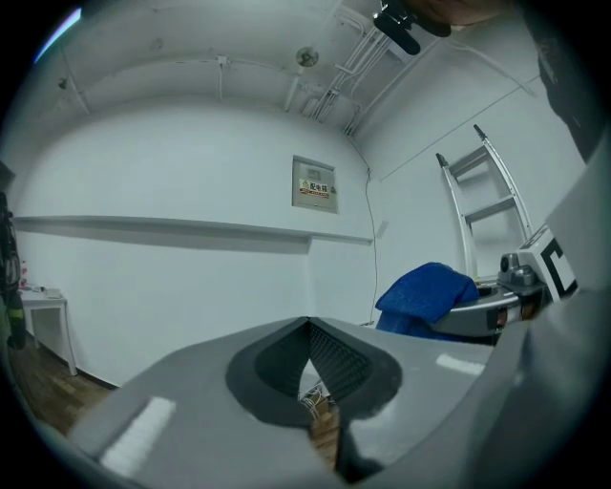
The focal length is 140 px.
I want to know how far the surface at (289, 182) is from the surface at (363, 152). Answer: 117.7 centimeters
I want to know how far the surface at (291, 377) is from the surface at (228, 300). Answer: 106.5 centimeters
I want to know how far the surface at (427, 195) is from the surface at (264, 291). Answer: 151.5 centimeters
Tell me how far into the scene the surface at (264, 291) sits, measured from the camera. Answer: 104.3 centimeters
Depth-wise, how much farther is the surface at (363, 152) than the surface at (191, 220)? Answer: 78.0 centimeters
Taking the surface at (291, 377) as the closer one, how much farther is the surface at (289, 182)? Answer: 105.7 centimeters
Camera-to-surface at (228, 300) range? Answer: 92.6 centimeters
